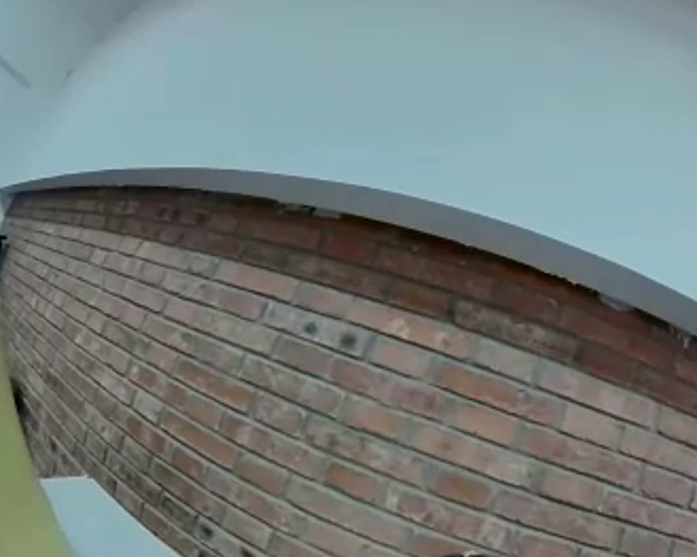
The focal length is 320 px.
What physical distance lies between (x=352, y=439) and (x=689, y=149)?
2.781 feet

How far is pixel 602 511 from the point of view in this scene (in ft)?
1.002

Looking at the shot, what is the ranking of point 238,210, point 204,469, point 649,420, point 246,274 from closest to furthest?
1. point 649,420
2. point 204,469
3. point 246,274
4. point 238,210

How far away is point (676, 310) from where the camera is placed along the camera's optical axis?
33.8 centimetres

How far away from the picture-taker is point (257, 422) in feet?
1.964

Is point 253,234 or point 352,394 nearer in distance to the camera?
point 352,394

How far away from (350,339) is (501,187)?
1.197 feet

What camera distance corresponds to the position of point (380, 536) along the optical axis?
426 mm

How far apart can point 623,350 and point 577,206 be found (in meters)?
0.269

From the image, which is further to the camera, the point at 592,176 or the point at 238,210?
the point at 238,210

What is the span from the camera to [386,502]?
449mm

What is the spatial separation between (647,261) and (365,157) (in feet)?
1.592

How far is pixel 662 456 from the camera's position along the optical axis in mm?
303

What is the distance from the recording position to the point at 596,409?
15.28 inches

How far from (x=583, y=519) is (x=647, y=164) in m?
0.645

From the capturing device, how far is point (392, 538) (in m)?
0.417

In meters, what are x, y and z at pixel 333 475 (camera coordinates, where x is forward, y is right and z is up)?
(0.502, -0.046, -0.331)

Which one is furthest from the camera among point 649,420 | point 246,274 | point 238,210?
point 238,210

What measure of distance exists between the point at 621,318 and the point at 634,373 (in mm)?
107

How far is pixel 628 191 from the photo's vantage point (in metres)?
0.409

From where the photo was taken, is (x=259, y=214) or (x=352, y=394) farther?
(x=259, y=214)

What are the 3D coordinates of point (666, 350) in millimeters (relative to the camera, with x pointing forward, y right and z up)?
(381, 556, -85)

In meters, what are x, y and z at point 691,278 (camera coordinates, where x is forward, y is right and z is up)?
(0.313, 0.490, 0.049)
